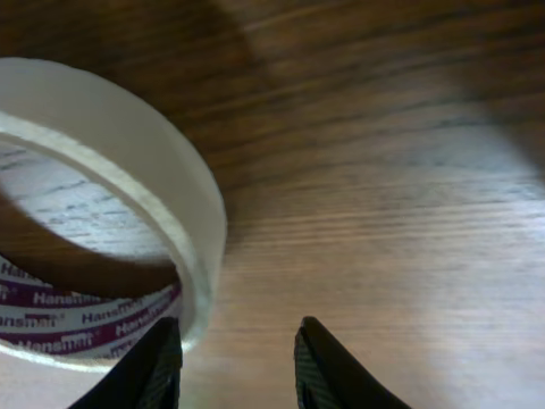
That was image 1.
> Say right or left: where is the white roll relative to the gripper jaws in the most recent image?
left
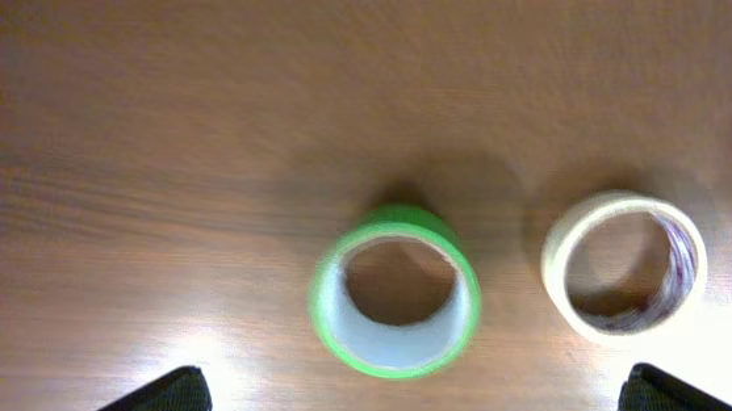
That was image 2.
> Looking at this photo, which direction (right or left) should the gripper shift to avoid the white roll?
left
